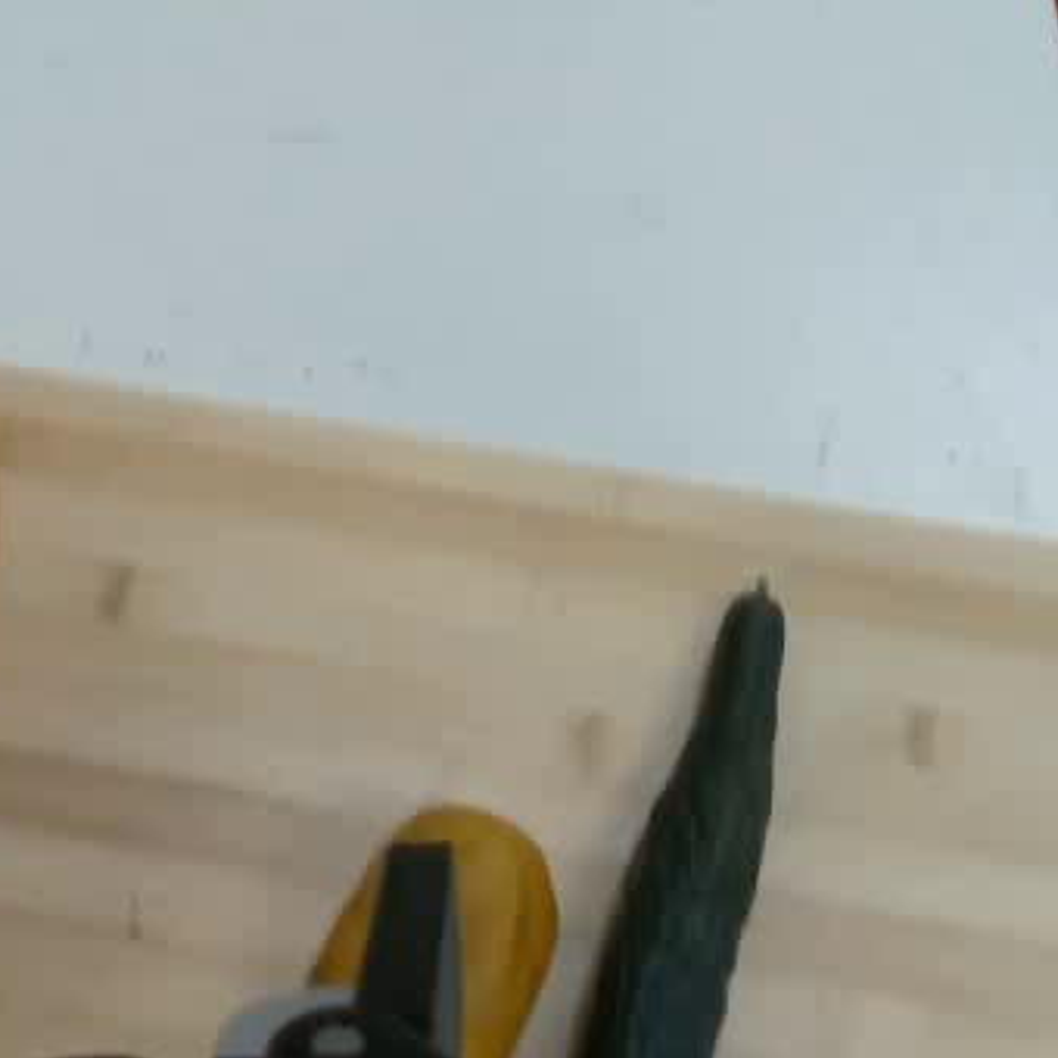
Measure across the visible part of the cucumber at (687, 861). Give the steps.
Physical size ~ 3.2 cm
Endpoints: (639, 851), (757, 876)
Size in pixels = sqrt((757 - 639)**2 + (876 - 851)**2) = 121 px
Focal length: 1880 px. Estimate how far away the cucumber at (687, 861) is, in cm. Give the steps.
Distance from the camera = focal length * physical size / size in pixels = 1880 * 3.2 / 121 = 49.7 cm
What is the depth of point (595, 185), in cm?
68.4
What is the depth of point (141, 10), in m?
0.735
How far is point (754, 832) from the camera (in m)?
0.511
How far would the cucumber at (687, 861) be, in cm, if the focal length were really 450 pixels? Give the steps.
Distance from the camera = focal length * physical size / size in pixels = 450 * 3.2 / 121 = 11.9 cm
